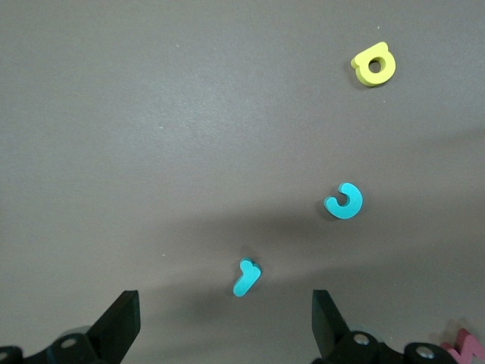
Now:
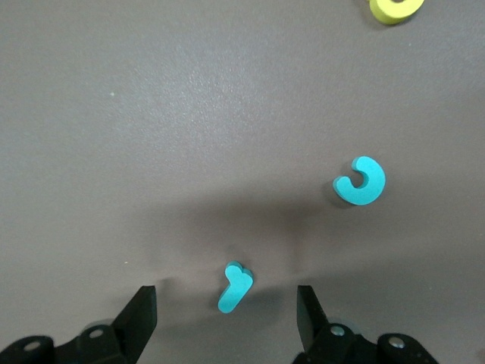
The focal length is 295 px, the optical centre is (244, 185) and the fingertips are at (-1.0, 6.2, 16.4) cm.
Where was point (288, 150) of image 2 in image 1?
[291, 175]
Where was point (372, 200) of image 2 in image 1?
[353, 215]
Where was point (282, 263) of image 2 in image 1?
[284, 260]
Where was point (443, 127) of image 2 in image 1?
[407, 163]
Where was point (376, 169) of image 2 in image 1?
[356, 192]
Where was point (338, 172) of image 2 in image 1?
[328, 193]
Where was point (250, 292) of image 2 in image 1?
[258, 281]
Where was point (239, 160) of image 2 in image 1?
[253, 181]
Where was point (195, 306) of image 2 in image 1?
[214, 291]
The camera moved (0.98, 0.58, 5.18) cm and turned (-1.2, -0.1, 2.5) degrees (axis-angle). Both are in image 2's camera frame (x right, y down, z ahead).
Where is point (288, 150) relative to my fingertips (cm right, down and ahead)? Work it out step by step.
In image 1: (291, 175)
Lens distortion: small
Corrected for the turn = (291, 175) rotated by (1.2, 0.1, -2.5) degrees = (291, 167)
Parallax in y = 167 - 150 = 17 px
Pixels from centre = 167 - 185 = -18 px
Depth = (focal length * move down - pixels from centre * move ahead) / parallax = (295 * 0.58 - (-18) * 5.18) / 17 = (171.1 - (-93.24)) / 17 = 264.34 / 17 = 15.5 cm
Right of the camera = (x - centre x) * depth / focal length = (288 - 244) * 15.5 / 295 = 2.3 cm
Down from the camera = (y - centre y) * depth / focal length = (150 - 185) * 15.5 / 295 = -1.8 cm
Offset = (right, down, depth) - fingertips = (2.3, -1.8, 15.5) - (-1.0, 6.2, 16.4) = (3.3, -8.0, -0.9) cm
Between the fingers? no
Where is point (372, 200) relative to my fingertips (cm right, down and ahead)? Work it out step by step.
In image 1: (353, 215)
Lens distortion: small
Corrected for the turn = (353, 215) rotated by (1.2, 0.1, -2.5) degrees = (354, 204)
Parallax in x = 354 - 372 = -18 px
Pixels from centre = 354 - 244 = 110 px
Depth = (focal length * move right - pixels from centre * move ahead) / parallax = (295 * 0.98 - 110 * 5.18) / (-18) = (289.1 - 569.8) / (-18) = -280.7 / (-18) = 15.6 cm
Right of the camera = (x - centre x) * depth / focal length = (372 - 244) * 15.6 / 295 = 6.8 cm
Down from the camera = (y - centre y) * depth / focal length = (200 - 185) * 15.6 / 295 = 0.8 cm
Offset = (right, down, depth) - fingertips = (6.8, 0.8, 15.6) - (-1.0, 6.2, 16.4) = (7.8, -5.4, -0.8) cm
Between the fingers? no
